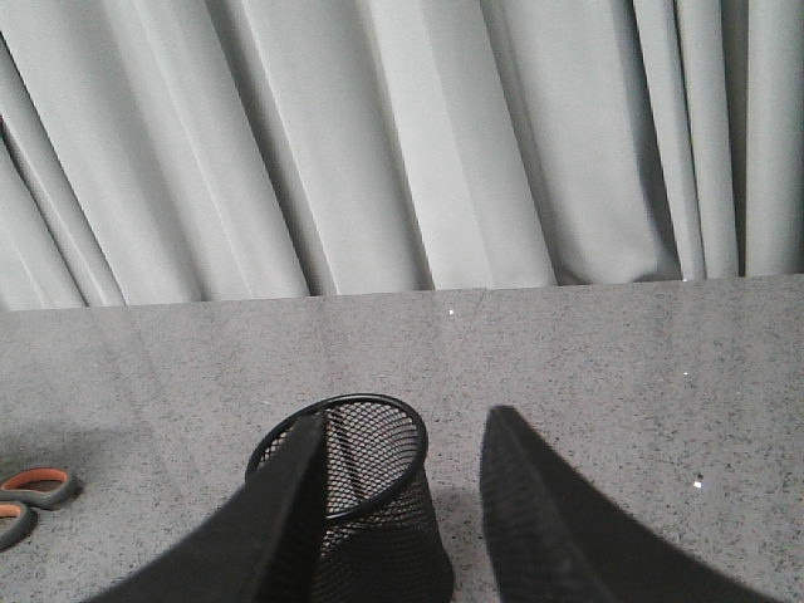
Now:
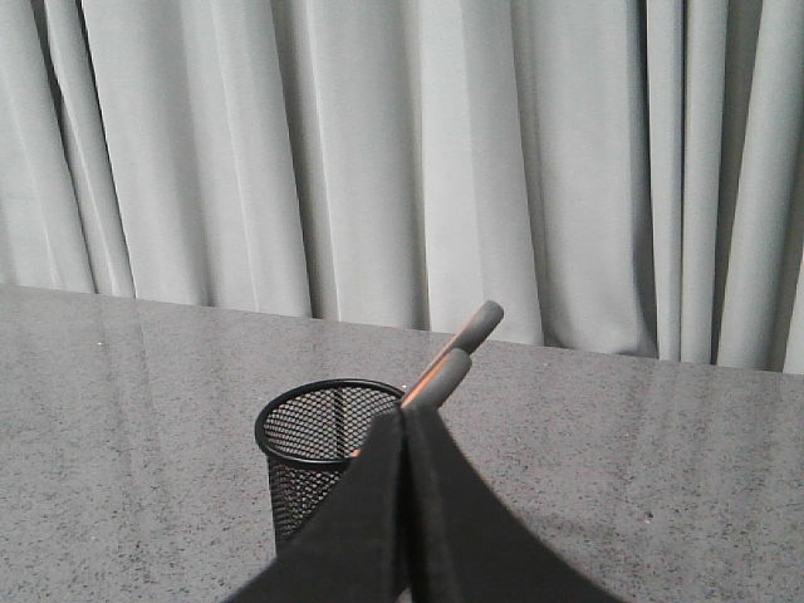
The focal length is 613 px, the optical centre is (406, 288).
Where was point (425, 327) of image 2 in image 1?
[428, 285]
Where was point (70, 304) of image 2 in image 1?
[62, 324]
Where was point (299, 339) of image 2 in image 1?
[299, 324]
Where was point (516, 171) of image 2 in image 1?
[497, 102]
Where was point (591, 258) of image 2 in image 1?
[593, 182]
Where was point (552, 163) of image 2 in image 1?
[534, 85]
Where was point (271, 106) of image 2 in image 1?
[216, 78]
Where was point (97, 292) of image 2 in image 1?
[87, 305]
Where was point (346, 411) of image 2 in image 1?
[348, 429]
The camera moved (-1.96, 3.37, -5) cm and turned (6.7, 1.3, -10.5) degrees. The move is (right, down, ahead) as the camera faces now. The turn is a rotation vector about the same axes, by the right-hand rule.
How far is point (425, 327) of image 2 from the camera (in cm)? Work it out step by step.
In image 1: (428, 285)
Lens distortion: small
Corrected for the turn = (428, 285) rotated by (-6.7, -1.3, 10.5) degrees = (408, 359)
Shift in y = 359 - 327 = 32 px
Pixels from centre = 359 - 288 = 71 px
Depth = (focal length · move down - pixels from centre · move ahead) / shift = (613 · 3.37 - 71 · (-5)) / 32 = (2065.81 - (-355)) / 32 = 2420.81 / 32 = 75.7 cm
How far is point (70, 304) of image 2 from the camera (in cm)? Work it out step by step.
In image 1: (62, 324)
Lens distortion: small
Corrected for the turn = (62, 324) rotated by (-6.7, -1.3, 10.5) degrees = (33, 331)
Shift in x = 33 - 70 = -37 px
Pixels from centre = 33 - 406 = -373 px
Depth = (focal length · move right - pixels from centre · move ahead) / shift = (613 · (-1.96) - (-373) · (-5)) / (-37) = (-1201.48 - 1865) / (-37) = -3066.48 / (-37) = 82.9 cm
